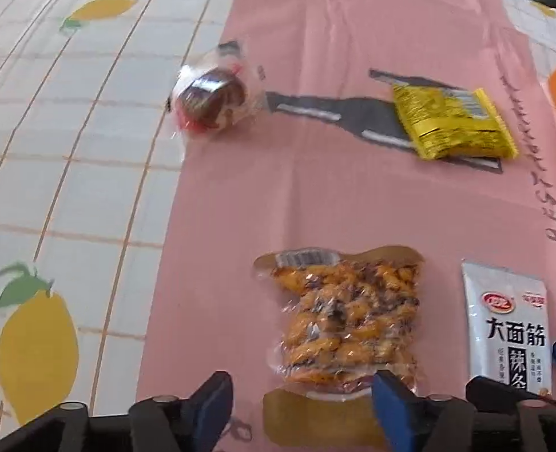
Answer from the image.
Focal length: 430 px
Input: Pixel x=456, y=15 or the pink mat near x=328, y=216: which one is nearer the camera?
Output: The closer one is the pink mat near x=328, y=216.
Input: Is it the case that pixel x=209, y=241 is closer to the camera than pixel x=443, y=40? True or false?
Output: True
Input: Is the gap between the camera and the lemon-print tablecloth near x=13, y=170 smaller than 140 millimetres? True or false?
Output: False
Input: how far apart the lemon-print tablecloth near x=13, y=170 and the pink mat near x=328, y=216
Use millimeters.
Output: My estimate is 191 millimetres.
